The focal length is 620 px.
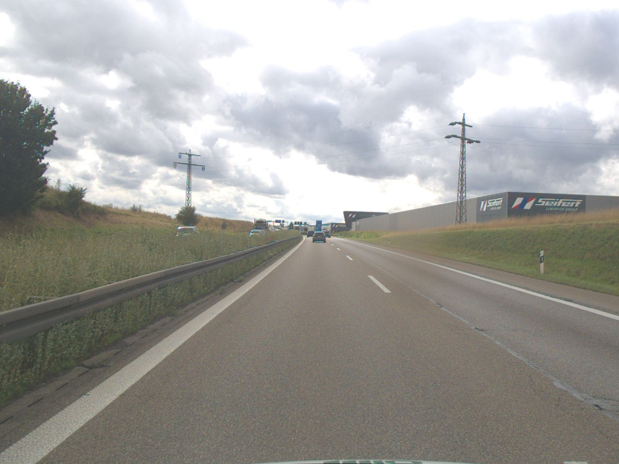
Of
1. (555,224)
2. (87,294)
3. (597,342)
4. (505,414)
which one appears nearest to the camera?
(505,414)

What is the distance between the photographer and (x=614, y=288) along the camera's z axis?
17371mm

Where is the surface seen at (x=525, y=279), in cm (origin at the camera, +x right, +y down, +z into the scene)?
(745, 155, 2122)

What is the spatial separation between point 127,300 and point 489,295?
30.7 ft

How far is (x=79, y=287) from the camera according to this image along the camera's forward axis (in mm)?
7538

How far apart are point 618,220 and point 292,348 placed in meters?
23.3

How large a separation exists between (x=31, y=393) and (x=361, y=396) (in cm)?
307

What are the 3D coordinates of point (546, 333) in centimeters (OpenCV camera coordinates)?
(368, 150, 957)

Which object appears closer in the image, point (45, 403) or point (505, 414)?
point (505, 414)

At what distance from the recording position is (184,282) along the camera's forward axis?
12865 mm

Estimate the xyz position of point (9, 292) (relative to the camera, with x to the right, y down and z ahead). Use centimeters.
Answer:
(-321, 61, 686)

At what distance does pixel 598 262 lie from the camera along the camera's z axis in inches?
940

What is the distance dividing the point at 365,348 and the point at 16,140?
39953 millimetres

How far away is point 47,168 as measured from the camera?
4367cm

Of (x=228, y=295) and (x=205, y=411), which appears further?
(x=228, y=295)

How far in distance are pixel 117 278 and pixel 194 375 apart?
10.9 feet

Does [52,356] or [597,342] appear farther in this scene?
[597,342]

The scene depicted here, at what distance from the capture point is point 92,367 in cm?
719

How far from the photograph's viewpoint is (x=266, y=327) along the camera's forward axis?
9.99 meters

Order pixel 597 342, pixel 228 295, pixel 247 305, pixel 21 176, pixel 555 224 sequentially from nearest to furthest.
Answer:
pixel 597 342 < pixel 247 305 < pixel 228 295 < pixel 555 224 < pixel 21 176

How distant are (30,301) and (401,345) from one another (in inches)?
178

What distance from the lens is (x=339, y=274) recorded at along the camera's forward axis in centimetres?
2230

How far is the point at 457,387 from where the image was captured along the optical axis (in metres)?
6.14
